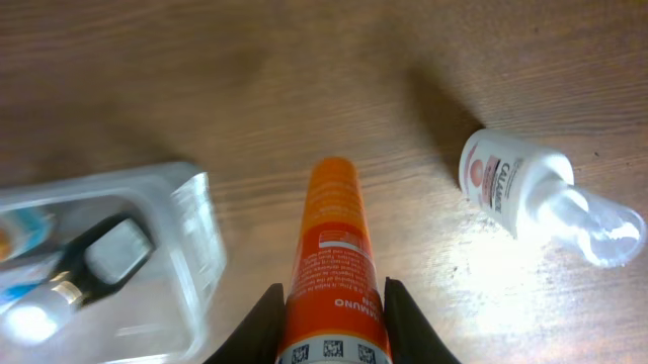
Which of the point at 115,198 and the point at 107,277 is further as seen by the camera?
the point at 115,198

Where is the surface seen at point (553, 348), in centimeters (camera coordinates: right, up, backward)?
(24.7, -17.8, -34.6)

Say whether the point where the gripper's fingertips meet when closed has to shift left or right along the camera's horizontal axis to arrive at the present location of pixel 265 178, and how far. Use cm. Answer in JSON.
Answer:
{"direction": "left", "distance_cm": 4.9}

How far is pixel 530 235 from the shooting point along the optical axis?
0.654 ft

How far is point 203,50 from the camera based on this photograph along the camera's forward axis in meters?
0.260

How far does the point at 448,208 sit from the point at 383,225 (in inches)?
2.38

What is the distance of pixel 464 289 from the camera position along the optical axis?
1.065 feet

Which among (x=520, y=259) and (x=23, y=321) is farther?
(x=520, y=259)

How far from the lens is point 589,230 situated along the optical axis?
0.153 metres

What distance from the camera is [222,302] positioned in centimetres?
33.3

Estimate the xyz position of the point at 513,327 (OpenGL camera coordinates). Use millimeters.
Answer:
(200, -152, -338)

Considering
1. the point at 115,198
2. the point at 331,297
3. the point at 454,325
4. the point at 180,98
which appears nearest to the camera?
the point at 331,297

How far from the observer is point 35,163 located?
290 millimetres

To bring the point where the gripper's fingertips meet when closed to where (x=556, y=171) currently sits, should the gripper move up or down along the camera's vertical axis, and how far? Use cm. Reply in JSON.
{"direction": "up", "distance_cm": 4.0}

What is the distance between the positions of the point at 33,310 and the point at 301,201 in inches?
7.71

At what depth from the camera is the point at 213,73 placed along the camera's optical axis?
0.265 meters

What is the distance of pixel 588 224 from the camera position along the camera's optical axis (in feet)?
0.505

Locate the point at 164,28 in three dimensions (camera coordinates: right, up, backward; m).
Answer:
(-0.123, 0.120, -0.256)

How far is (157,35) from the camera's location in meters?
0.257

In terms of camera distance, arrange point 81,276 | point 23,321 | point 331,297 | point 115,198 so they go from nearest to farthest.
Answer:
point 331,297, point 23,321, point 81,276, point 115,198

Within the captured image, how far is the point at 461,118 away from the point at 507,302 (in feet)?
0.646

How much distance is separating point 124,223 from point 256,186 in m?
0.119

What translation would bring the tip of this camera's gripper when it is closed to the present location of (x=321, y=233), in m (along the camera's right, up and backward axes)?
(0.000, 0.018, -0.011)

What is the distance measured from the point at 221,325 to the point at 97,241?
153 millimetres

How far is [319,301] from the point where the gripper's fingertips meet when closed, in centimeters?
1.7

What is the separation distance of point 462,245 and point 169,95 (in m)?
0.293

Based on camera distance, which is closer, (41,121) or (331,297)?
(331,297)
